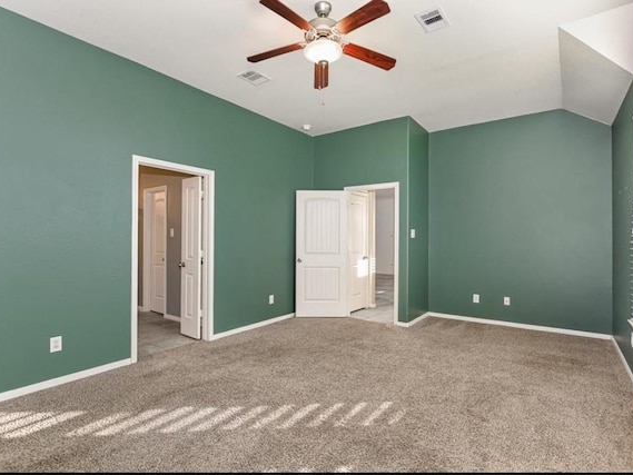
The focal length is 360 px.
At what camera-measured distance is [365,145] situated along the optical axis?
5460mm

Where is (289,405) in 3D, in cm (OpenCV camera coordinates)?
(-20, 125, 269)

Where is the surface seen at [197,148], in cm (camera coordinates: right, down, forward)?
(-138, -103, 421)

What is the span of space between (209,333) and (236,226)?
1.36 meters

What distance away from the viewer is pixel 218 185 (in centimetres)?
447

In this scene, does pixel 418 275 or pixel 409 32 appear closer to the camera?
pixel 409 32

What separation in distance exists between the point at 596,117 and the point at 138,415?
565 cm

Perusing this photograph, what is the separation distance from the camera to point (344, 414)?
2.54 meters

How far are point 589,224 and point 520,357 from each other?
208 cm

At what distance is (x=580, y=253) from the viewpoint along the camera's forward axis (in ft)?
14.9

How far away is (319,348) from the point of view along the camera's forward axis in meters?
4.04

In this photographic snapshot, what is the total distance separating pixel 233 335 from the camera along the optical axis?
15.1 ft

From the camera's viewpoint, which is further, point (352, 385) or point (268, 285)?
point (268, 285)

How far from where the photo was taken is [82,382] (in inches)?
123

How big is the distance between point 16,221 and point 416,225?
4.55 metres

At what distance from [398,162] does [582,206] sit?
239 cm

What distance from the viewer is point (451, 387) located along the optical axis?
2.98 meters

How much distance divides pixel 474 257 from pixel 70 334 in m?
5.01

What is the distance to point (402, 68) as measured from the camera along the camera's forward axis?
361cm

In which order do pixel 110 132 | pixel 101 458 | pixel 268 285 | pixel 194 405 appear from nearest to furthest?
pixel 101 458
pixel 194 405
pixel 110 132
pixel 268 285

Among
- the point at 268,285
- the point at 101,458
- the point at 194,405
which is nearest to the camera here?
the point at 101,458

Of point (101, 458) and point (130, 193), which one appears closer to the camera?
point (101, 458)

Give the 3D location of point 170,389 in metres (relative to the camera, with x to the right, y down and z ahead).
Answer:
(-1.19, 1.24, 2.97)
